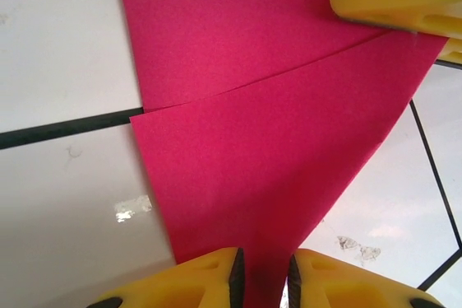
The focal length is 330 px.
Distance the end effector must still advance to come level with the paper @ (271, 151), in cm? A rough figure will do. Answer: 3 cm.
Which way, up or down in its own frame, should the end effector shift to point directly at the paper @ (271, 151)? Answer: Up.
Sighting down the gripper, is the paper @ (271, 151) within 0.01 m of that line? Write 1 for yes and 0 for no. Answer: 0
